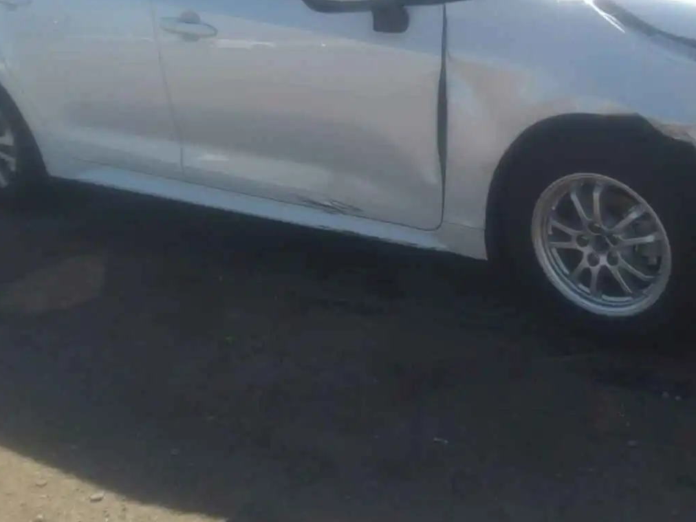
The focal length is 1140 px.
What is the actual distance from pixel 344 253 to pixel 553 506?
1.89 metres

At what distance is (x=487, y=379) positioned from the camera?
3682mm

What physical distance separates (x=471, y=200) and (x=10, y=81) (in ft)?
7.86

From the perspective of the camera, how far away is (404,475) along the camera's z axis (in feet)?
10.8

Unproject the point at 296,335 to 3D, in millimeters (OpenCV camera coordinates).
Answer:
(-181, 262, 4134)

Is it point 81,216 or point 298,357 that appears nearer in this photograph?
point 298,357

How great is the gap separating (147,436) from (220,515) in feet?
1.73

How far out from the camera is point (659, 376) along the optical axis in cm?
354

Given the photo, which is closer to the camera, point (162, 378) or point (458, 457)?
point (458, 457)

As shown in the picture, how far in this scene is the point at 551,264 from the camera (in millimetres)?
3695

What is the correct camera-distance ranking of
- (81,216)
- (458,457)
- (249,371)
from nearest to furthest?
(458,457) → (249,371) → (81,216)

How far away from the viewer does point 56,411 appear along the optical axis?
12.8 ft

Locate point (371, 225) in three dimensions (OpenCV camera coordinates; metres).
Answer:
(0.09, -0.13, 4.09)

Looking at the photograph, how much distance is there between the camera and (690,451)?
3187 millimetres

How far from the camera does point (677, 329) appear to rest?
3517 mm

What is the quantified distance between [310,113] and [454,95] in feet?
2.01

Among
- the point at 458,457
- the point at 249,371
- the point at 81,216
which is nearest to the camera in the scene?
the point at 458,457

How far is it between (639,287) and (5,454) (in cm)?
205

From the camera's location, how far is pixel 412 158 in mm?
3856

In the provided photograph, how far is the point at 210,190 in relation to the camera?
460cm

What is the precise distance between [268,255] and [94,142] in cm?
89

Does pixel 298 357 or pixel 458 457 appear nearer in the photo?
pixel 458 457

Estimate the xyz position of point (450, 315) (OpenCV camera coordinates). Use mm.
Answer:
(369, 196, 4116)
